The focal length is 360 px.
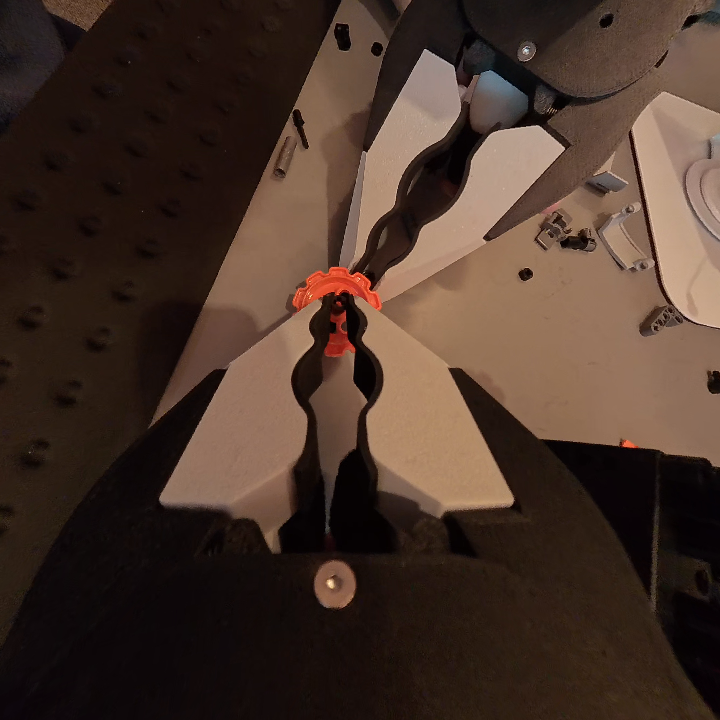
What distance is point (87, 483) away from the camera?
0.408 ft

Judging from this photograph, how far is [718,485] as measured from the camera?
0.098 meters

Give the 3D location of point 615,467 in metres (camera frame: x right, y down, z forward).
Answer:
(0.074, 0.031, 0.112)

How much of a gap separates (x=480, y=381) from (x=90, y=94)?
235mm

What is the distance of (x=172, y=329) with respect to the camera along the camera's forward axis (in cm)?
14.7

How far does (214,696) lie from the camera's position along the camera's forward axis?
4.2 cm

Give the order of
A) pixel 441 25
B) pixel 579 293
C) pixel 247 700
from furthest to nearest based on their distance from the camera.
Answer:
1. pixel 579 293
2. pixel 441 25
3. pixel 247 700

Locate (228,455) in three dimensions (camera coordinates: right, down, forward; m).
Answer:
(-0.026, 0.019, 0.072)

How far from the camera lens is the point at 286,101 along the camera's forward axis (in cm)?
18.9

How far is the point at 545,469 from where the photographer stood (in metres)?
0.074

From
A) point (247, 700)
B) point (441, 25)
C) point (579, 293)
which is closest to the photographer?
point (247, 700)

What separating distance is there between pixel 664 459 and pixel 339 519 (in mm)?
119

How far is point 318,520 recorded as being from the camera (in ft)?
0.534

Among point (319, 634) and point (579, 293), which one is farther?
point (579, 293)

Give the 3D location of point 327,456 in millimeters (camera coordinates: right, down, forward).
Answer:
(-16, 44, 170)

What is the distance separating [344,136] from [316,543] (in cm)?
22.2

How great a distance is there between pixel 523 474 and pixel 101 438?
0.137 m

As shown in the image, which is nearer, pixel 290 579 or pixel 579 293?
pixel 290 579

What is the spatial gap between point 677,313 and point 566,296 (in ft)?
0.280

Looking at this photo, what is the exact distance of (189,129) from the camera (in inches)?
6.29

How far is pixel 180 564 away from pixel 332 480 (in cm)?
12.0

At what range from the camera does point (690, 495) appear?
0.101 meters
